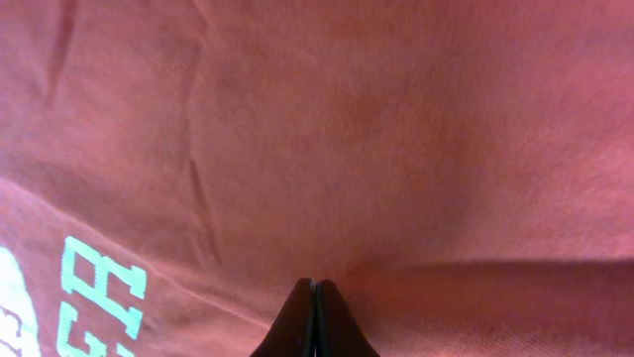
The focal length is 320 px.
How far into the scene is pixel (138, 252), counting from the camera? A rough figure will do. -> 5 in
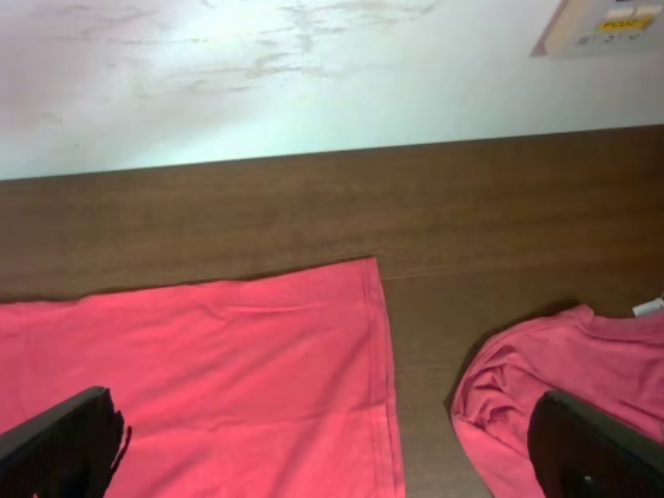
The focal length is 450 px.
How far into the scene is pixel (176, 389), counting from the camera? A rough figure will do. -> 16 in
